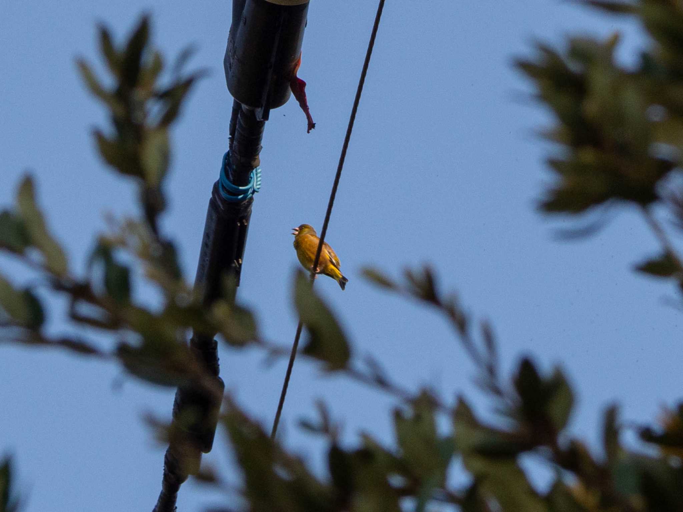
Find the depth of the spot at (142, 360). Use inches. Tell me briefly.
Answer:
Somewhere near 27.6 inches.
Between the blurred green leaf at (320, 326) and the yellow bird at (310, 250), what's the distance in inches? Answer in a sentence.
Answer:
My estimate is 54.4 inches.
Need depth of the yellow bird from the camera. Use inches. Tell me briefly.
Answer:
Depth: 82.1 inches.
